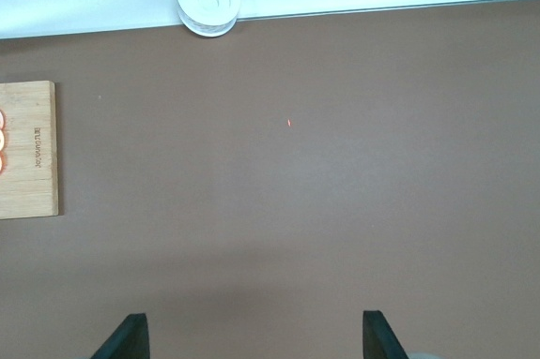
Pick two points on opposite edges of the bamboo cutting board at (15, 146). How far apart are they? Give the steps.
True span ≈ 23.4 cm
Endpoints: (14, 83), (18, 217)
Apparent span = sqrt((18 - 14)^2 + (217 - 83)^2) = 134 px
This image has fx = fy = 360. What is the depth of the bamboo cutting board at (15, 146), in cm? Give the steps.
Depth = focal length * true span / apparent span = 360 * 23.4 / 134 = 62.9 cm
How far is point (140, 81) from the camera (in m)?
0.65
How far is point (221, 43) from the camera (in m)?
0.65
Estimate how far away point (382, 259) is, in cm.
62.6
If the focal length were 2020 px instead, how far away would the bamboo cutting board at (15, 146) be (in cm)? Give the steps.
Depth = focal length * true span / apparent span = 2020 * 23.4 / 134 = 352.7 cm
